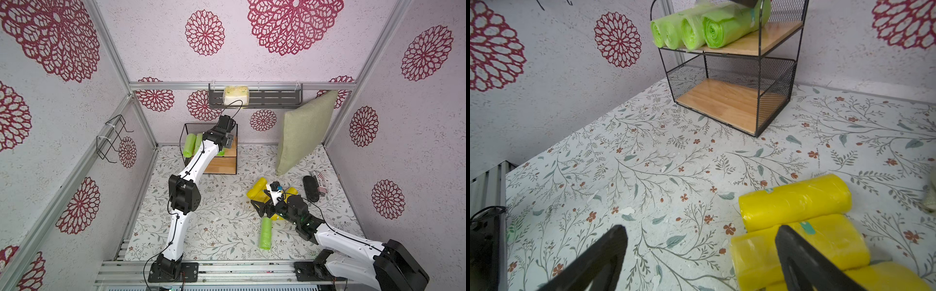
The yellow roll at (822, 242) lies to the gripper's right.
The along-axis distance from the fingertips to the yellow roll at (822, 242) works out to 1.9 in.
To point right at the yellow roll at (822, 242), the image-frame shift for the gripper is down.
